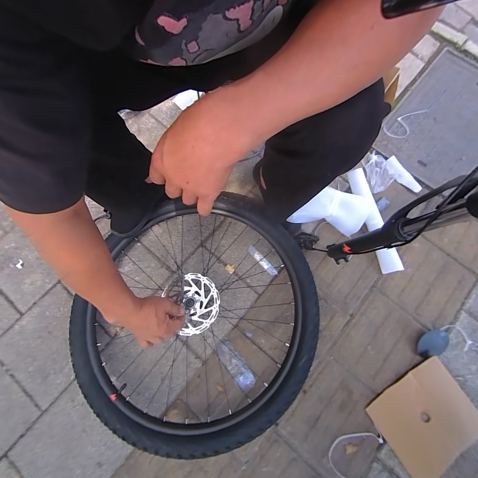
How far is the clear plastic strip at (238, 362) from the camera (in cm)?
62.9
